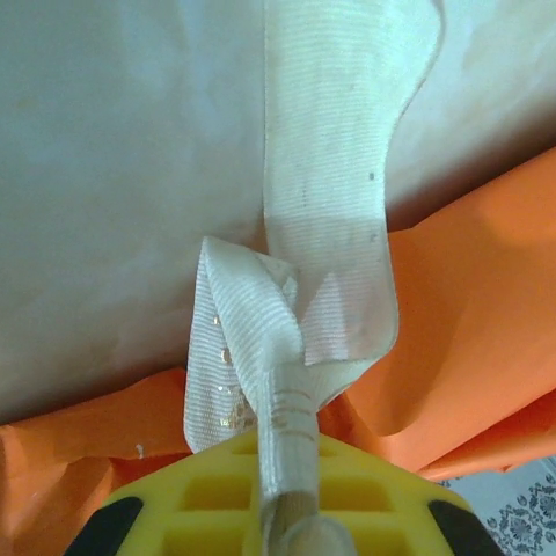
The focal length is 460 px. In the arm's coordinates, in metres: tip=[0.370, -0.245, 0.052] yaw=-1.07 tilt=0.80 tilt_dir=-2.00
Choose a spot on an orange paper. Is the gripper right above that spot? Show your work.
Orange paper: pixel (522, 359)
Going straight down, the gripper lands at: (206, 313)
Gap right in the picture ≈ 0.053 m
Gap up in the picture ≈ 0.005 m, ignoring height (the point only appears below the landing spot because of the viewpoint)
Picture right, in the arm's axes = (cos(yaw), sin(yaw)) = (cos(-1.07), sin(-1.07)) = (0.480, -0.877)
Picture up, in the arm's axes = (-sin(yaw), cos(yaw)) = (0.877, 0.480)
Move = gap right · picture right + gap up · picture up = 0.053 · (0.480, -0.877) + 0.005 · (0.877, 0.480) = (0.030, -0.044) m
Goal = tip + move = (0.370, -0.245) + (0.030, -0.044) = (0.400, -0.289) m
Distance to move = √(0.030² + (-0.044)²) = 0.053 m
Lined up (within 0.02 m)? 0.053 ≥ 0.02, so no
